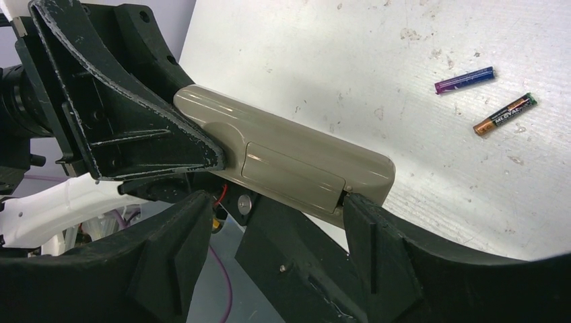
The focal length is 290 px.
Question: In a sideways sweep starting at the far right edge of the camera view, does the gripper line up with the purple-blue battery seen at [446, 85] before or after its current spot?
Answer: before

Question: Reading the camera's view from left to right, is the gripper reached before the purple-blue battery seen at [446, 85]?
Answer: yes

